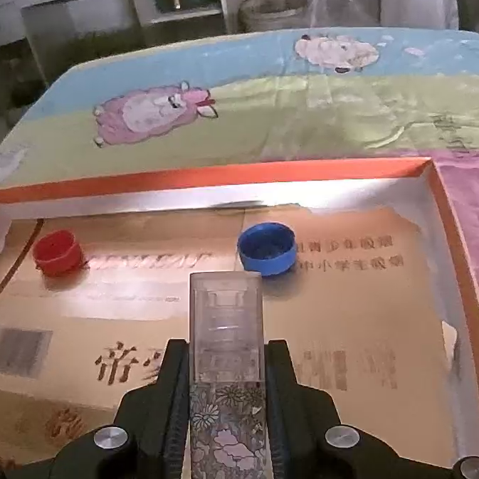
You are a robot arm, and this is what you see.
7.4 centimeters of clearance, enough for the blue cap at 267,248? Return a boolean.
true
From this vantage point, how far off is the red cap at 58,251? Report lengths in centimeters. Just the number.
26.0
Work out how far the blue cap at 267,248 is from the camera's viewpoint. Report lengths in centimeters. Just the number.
22.5
